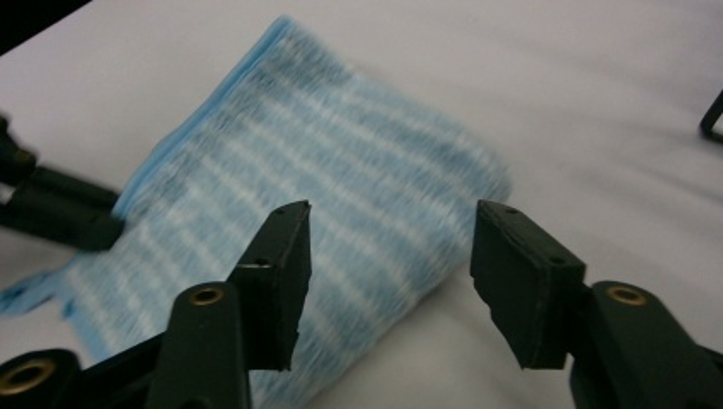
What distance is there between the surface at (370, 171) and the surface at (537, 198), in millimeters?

72 millimeters.

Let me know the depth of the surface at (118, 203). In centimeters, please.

18.5 centimeters.

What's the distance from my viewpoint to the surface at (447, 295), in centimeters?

14.0 centimeters.

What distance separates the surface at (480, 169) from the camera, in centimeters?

15.2 centimeters.

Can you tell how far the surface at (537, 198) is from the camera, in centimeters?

15.1 centimeters.

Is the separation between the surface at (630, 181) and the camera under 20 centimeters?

Yes.

